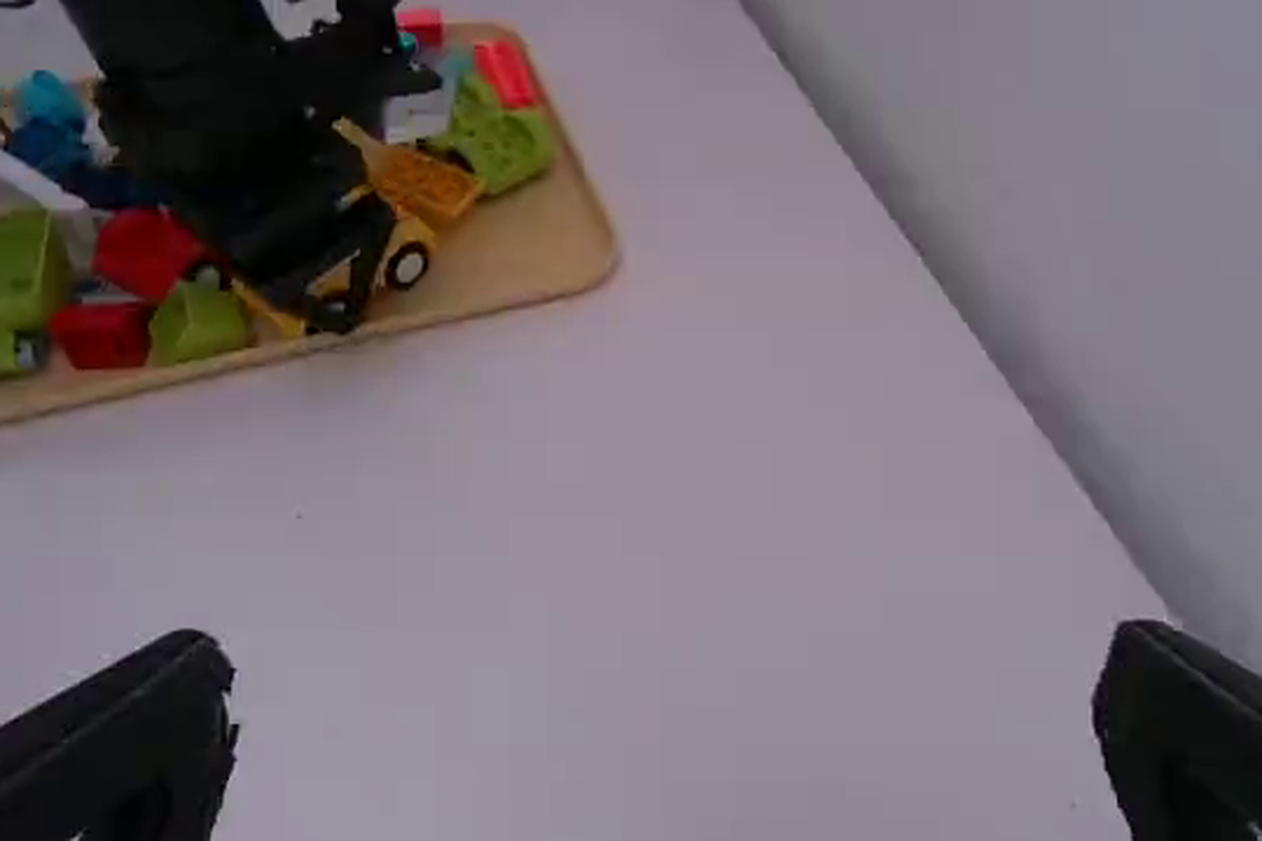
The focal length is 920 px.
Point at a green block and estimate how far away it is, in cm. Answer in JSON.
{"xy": [199, 321], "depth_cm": 43.5}
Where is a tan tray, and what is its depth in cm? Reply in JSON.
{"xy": [536, 244], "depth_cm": 51.8}
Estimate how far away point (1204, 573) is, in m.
0.40
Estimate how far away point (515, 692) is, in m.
0.36
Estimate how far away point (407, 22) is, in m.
0.60
